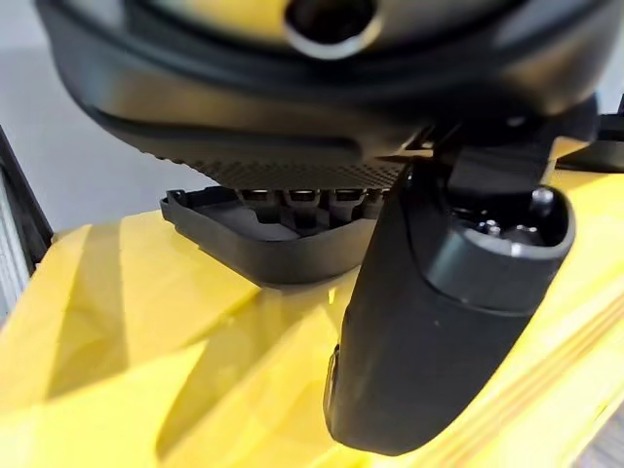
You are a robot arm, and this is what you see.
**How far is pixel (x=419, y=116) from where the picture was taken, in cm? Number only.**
5.2

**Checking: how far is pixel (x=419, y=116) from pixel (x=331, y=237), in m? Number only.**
0.138

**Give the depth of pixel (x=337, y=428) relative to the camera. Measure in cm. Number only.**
8.6

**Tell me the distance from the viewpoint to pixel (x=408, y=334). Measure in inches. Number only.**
2.4

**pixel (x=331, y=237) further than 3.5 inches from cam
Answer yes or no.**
Yes.

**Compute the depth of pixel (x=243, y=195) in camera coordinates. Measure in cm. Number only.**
11.6

